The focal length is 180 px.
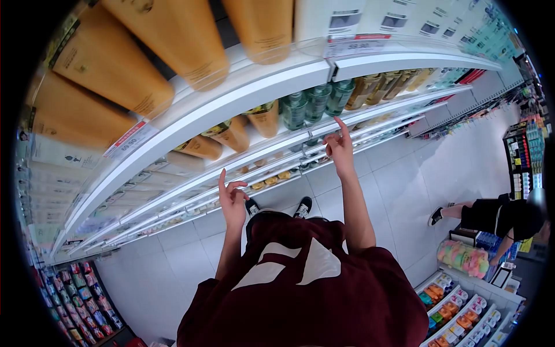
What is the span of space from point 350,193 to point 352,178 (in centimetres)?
3.8

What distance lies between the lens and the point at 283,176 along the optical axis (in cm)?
121.7

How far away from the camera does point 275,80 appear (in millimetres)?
192

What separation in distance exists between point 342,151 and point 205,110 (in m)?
0.331

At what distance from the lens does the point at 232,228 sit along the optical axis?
415 millimetres

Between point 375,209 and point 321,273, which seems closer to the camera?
point 321,273

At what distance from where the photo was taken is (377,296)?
198 millimetres

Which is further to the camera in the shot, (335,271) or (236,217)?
(236,217)

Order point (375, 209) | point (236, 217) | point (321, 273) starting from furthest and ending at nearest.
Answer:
point (375, 209)
point (236, 217)
point (321, 273)

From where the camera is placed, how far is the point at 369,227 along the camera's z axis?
0.417 meters

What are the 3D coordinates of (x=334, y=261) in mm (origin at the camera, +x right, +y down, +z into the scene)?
(86, 148, 280)

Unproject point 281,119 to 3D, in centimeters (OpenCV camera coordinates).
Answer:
(-1.3, -16.7, 49.4)

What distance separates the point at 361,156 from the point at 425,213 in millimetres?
982

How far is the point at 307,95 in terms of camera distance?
14.80 inches

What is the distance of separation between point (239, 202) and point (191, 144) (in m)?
0.181

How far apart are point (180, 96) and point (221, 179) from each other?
0.903ft

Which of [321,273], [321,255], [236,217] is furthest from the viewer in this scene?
[236,217]

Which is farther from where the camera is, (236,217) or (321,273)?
(236,217)

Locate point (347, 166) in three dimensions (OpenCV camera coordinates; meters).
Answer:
(0.151, -0.027, 0.421)

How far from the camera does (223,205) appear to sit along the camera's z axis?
42.2 centimetres

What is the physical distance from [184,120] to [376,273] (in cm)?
39.1

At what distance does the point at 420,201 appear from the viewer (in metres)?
1.412

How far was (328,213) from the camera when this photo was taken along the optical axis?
1.482 metres
